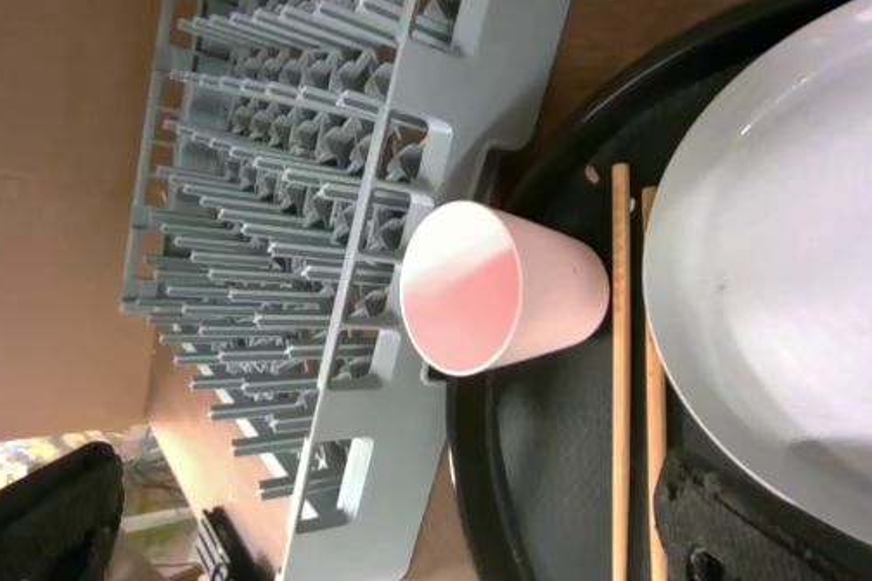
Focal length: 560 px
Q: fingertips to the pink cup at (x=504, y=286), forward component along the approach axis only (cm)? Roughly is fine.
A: 19
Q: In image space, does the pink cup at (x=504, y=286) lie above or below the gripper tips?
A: above
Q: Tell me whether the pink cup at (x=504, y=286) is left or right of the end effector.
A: right
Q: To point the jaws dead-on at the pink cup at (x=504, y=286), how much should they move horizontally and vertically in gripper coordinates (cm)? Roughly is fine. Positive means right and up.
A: (6, -6)
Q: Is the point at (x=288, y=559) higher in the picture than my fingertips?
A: no
